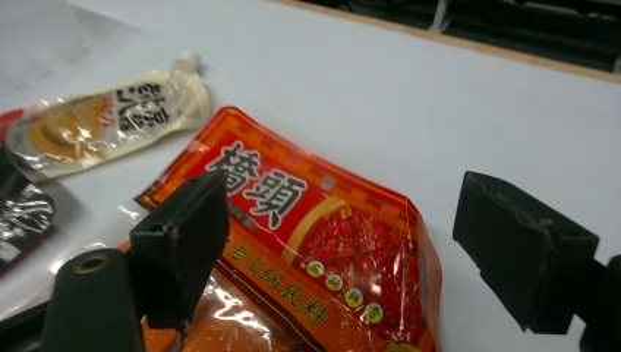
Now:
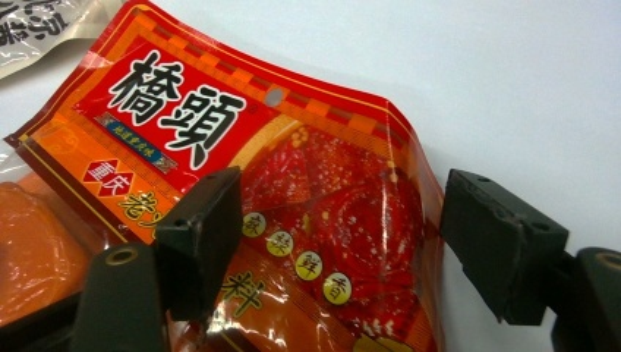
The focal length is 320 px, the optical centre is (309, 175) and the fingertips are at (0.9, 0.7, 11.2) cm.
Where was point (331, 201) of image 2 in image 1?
[369, 256]
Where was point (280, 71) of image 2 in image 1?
[331, 165]
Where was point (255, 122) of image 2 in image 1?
[314, 199]
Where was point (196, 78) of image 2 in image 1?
[270, 164]
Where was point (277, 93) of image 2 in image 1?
[329, 180]
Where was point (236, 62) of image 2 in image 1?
[298, 155]
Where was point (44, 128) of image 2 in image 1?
[161, 192]
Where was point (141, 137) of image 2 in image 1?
[232, 203]
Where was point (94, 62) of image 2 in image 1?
[196, 147]
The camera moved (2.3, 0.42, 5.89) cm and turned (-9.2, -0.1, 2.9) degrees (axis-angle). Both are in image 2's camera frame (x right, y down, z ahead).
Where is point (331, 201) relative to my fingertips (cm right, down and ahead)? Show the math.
Same point in image 1: (369, 256)
Lens distortion: small
Without the rotation = (369, 256) rotated by (9.2, 0.1, -2.9) degrees = (371, 200)
Shift in x = 371 - 331 = 40 px
Pixels from centre = 371 - 309 = 62 px
Depth = (focal length * move right - pixels from centre * move ahead) / shift = (320 * 2.3 - 62 * 5.89) / 40 = (736 - 365.18) / 40 = 370.82 / 40 = 9.3 cm
Right of the camera = (x - centre x) * depth / focal length = (331 - 309) * 9.3 / 320 = 0.6 cm
Down from the camera = (y - centre y) * depth / focal length = (201 - 175) * 9.3 / 320 = 0.8 cm
Offset = (right, down, depth) - fingertips = (0.6, 0.8, 9.3) - (0.9, 0.7, 11.2) = (-0.3, 0.1, -1.9) cm
If I closed now, would that point be between the fingertips? yes
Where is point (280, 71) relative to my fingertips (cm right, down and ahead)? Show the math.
Same point in image 1: (331, 165)
Lens distortion: small
Without the rotation = (331, 165) rotated by (9.2, 0.1, -2.9) degrees = (330, 112)
Shift in x = 330 - 280 = 50 px
Pixels from centre = 330 - 309 = 21 px
Depth = (focal length * move right - pixels from centre * move ahead) / shift = (320 * 2.3 - 21 * 5.89) / 50 = (736 - 123.69) / 50 = 612.31 / 50 = 12.2 cm
Right of the camera = (x - centre x) * depth / focal length = (280 - 309) * 12.2 / 320 = -1.1 cm
Down from the camera = (y - centre y) * depth / focal length = (71 - 175) * 12.2 / 320 = -4.0 cm
Offset = (right, down, depth) - fingertips = (-1.1, -4.0, 12.2) - (0.9, 0.7, 11.2) = (-2.0, -4.7, 1.0) cm
If I closed now, would that point be between the fingertips? no
